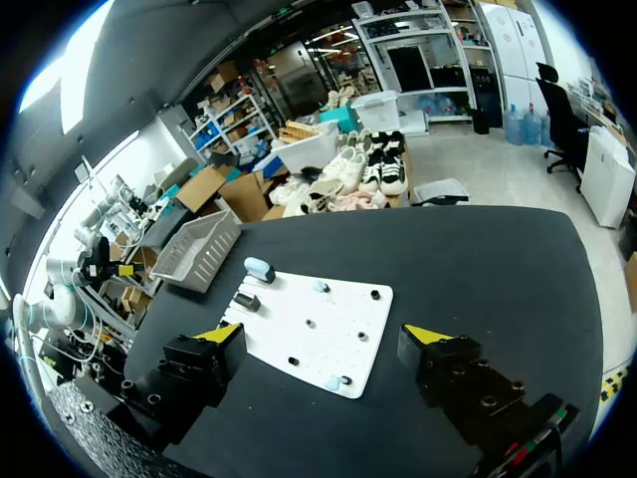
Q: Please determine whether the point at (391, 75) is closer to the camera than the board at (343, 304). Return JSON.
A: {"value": false}
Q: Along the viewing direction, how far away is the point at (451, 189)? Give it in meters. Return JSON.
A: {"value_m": 1.330}
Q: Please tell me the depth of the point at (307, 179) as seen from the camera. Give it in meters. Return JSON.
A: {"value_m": 1.055}
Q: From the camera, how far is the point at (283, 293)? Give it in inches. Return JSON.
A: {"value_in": 13.9}
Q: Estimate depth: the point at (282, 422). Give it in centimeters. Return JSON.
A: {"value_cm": 20.9}
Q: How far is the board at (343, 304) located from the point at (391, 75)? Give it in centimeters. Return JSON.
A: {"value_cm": 296.3}
